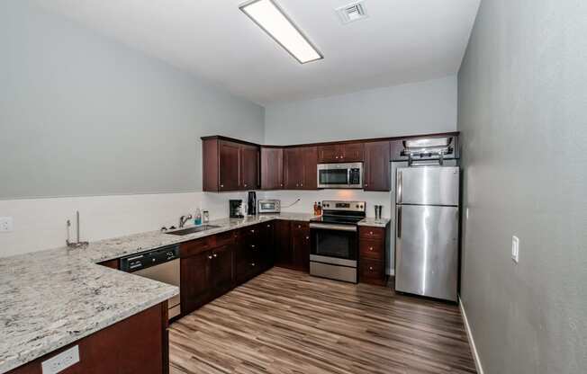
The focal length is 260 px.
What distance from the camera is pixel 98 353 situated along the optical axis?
1208 millimetres

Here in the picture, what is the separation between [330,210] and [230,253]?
6.17 feet

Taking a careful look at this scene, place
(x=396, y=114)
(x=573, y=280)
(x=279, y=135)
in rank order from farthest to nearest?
1. (x=279, y=135)
2. (x=396, y=114)
3. (x=573, y=280)

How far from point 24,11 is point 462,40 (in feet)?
13.7

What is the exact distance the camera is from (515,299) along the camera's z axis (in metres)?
1.36

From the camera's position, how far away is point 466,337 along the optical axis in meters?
2.57

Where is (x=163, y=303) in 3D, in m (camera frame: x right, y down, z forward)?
(-0.76, 0.68, 1.54)

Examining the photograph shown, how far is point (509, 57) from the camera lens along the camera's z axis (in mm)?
1524

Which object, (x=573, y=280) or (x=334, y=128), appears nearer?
(x=573, y=280)

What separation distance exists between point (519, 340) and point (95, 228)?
3.43 m

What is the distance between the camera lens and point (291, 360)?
226cm

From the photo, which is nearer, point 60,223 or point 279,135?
point 60,223

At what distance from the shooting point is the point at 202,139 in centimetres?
393

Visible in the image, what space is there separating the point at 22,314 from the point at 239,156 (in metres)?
3.26

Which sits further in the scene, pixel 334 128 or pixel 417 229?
pixel 334 128

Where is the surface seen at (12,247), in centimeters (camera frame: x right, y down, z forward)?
(-229, 50, 215)

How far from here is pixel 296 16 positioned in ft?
8.09

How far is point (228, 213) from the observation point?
4.44 meters

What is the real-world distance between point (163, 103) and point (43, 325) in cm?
286

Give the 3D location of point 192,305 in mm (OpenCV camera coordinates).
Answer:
(-1178, 1377, 3062)

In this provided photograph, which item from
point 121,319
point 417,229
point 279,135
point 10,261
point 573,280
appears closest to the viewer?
point 573,280

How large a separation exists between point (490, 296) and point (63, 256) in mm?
3292

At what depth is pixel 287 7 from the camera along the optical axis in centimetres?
233
